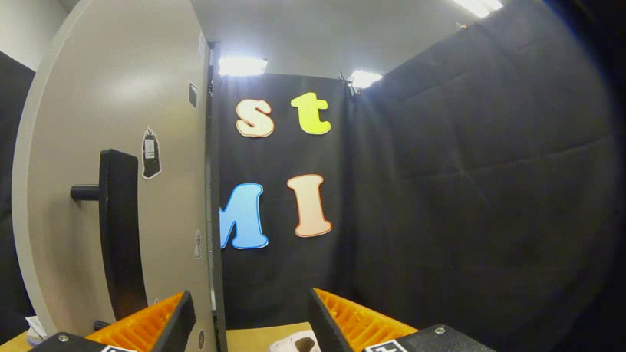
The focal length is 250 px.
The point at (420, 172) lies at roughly 91.5 centimetres from the camera.
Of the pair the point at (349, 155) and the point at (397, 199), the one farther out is the point at (349, 155).
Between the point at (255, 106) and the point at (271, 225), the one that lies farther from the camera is the point at (255, 106).
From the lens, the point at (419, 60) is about 95.7 centimetres away.
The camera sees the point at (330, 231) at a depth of 107.0 centimetres.
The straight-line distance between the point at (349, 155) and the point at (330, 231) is 44.1 centimetres.
